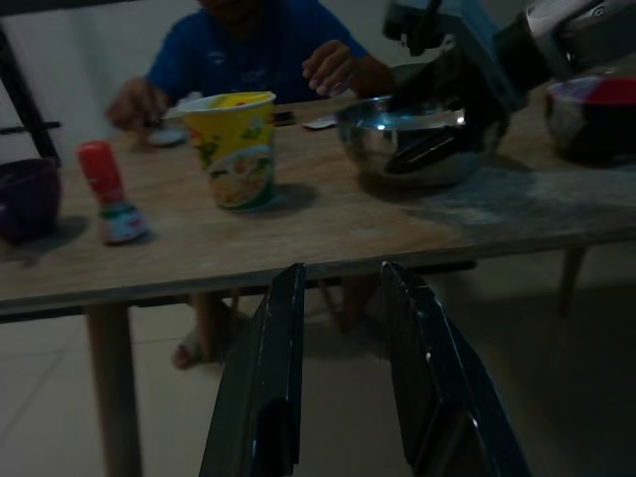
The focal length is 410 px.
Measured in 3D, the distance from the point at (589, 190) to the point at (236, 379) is 15.5in.
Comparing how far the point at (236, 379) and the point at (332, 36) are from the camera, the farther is the point at (332, 36).
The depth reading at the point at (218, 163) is 14.0in.
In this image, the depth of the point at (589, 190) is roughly 14.2in.
